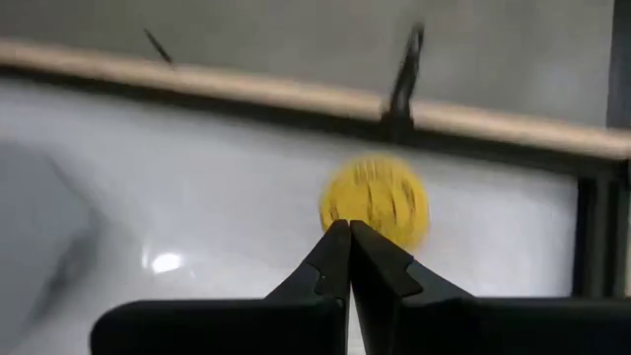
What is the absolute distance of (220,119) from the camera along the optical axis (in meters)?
0.288

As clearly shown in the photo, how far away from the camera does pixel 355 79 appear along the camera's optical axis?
0.284 m

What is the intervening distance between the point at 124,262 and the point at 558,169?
0.357 meters

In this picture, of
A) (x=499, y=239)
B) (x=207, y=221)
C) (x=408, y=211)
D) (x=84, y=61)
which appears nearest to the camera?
(x=408, y=211)

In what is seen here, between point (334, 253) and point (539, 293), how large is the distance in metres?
0.222

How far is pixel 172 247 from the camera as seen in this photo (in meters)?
0.268

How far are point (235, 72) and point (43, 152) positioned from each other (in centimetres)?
20.4

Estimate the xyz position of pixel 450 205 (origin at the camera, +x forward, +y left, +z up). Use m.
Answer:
(0.247, -0.100, -0.021)

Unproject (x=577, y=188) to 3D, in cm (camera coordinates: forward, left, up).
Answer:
(23.8, -19.3, -0.8)

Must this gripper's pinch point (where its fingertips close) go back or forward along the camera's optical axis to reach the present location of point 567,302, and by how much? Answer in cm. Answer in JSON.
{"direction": "back", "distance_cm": 7.3}

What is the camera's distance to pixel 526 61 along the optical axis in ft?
0.863

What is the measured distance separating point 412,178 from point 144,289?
240 millimetres

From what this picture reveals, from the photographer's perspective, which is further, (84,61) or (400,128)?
(84,61)

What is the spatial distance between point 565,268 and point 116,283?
35.2 cm

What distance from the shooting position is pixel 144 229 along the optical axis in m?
0.274

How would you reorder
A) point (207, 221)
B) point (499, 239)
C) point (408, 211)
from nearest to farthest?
1. point (408, 211)
2. point (499, 239)
3. point (207, 221)

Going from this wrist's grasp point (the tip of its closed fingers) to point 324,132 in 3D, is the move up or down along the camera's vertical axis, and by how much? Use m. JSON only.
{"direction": "up", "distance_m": 0.057}

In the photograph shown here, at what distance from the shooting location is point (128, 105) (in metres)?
0.305

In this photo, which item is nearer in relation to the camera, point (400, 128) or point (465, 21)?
point (400, 128)

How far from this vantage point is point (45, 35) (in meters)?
0.350

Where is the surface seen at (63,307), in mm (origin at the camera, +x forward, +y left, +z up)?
(268, 220, -110)

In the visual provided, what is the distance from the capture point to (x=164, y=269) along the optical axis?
0.264 meters

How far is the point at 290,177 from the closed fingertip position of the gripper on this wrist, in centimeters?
16.4

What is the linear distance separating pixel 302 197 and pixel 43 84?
0.961 ft

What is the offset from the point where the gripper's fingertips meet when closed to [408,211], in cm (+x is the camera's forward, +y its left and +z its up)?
(3.3, -2.8, 0.4)

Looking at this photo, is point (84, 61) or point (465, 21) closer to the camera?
point (465, 21)

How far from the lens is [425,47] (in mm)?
279
